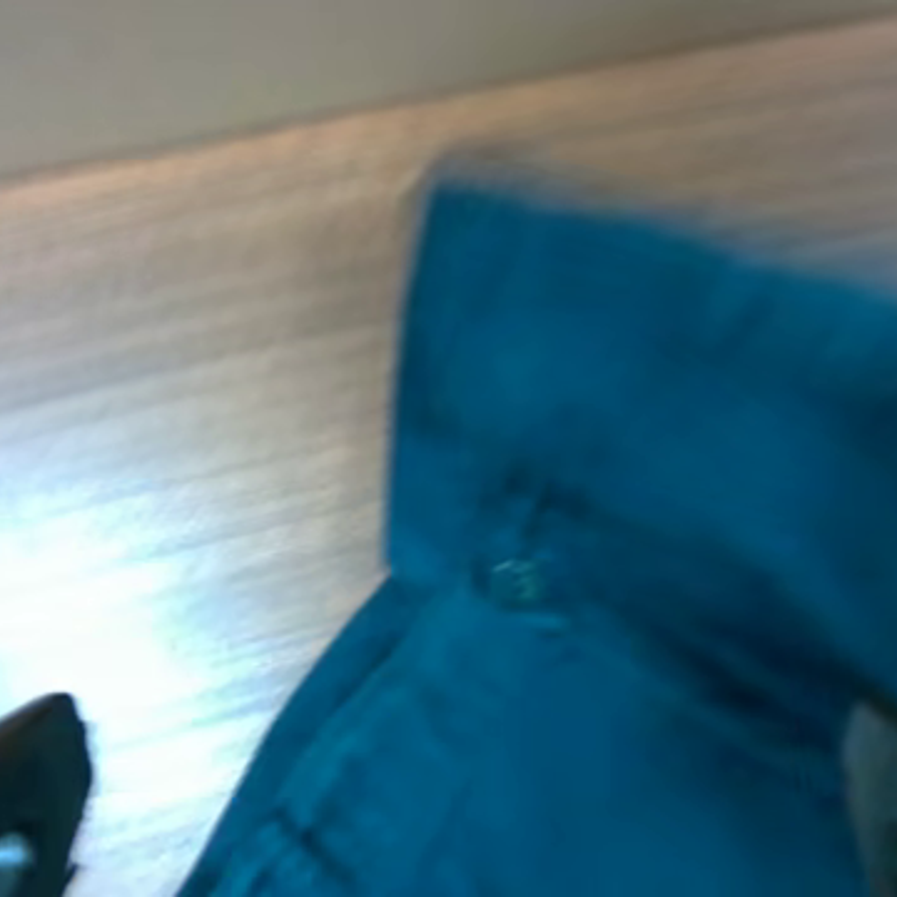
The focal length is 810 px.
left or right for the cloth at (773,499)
Right.
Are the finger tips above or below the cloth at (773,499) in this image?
Below.
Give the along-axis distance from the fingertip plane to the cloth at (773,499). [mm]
197 mm.
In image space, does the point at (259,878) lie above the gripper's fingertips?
No.
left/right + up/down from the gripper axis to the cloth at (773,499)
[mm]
115 mm to the right, then 79 mm down.
